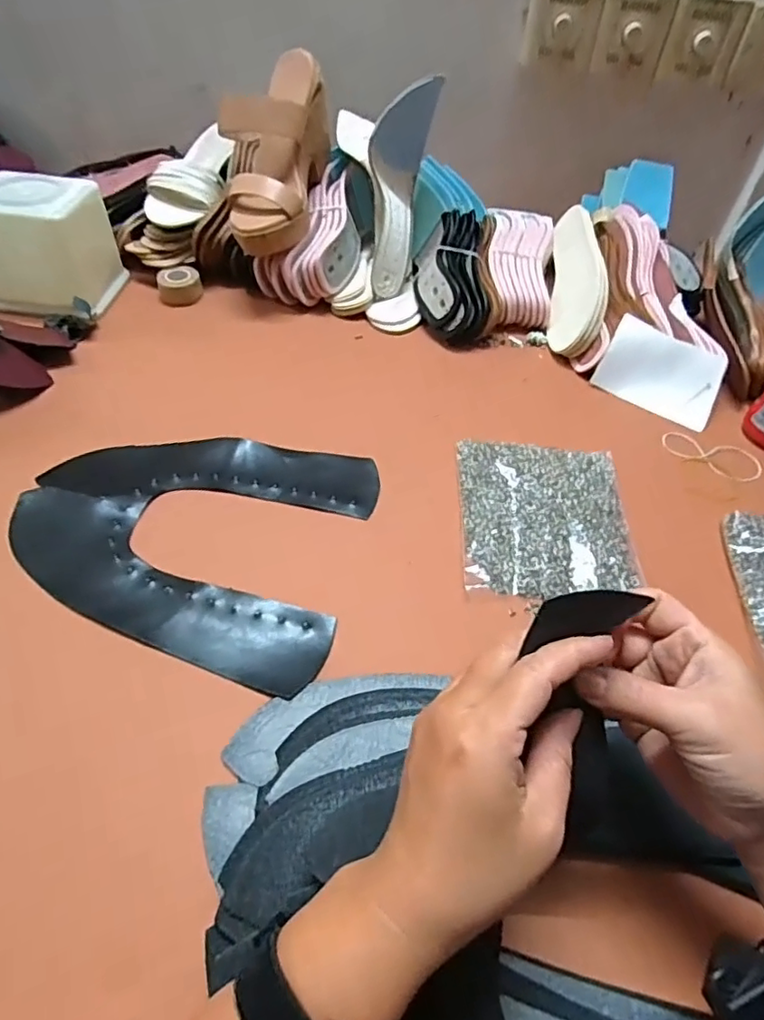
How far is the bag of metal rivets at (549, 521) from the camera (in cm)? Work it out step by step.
Edges: (460, 521), (626, 521)
Physical size ≈ 14.5 cm
Apparent size = 626 - 460 = 166 px
Focal length ≈ 580 px
Distance = focal length * physical size / apparent size = 580 * 14.5 / 166 = 50.7 cm
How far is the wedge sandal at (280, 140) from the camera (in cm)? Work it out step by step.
Edges: (279, 57), (299, 241)
Physical size ≈ 21.6 cm
Apparent size = sqrt((299 - 279)^2 + (241 - 57)^2) = 185 px
Distance = focal length * physical size / apparent size = 580 * 21.6 / 185 = 67.7 cm
